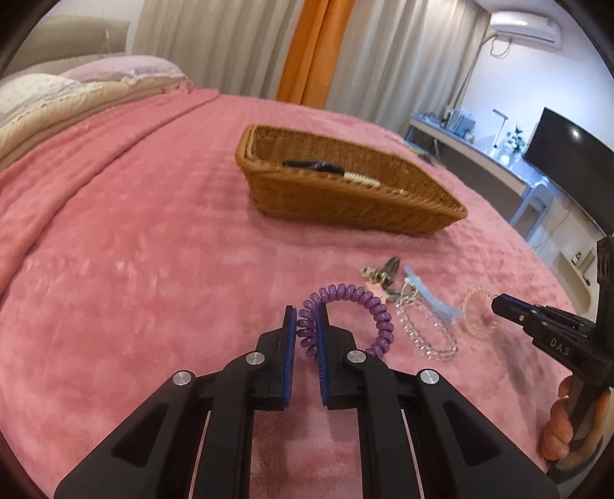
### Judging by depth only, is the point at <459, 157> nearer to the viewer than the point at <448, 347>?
No

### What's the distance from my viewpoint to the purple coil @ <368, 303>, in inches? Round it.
It's about 5 inches away.

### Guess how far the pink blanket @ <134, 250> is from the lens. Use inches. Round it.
About 6 inches.

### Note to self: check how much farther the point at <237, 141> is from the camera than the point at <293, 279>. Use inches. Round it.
Roughly 9 inches.

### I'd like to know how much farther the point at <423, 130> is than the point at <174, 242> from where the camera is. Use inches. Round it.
By about 62 inches.

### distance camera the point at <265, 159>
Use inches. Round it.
Depth: 13 inches.

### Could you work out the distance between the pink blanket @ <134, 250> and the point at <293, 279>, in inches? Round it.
~5 inches

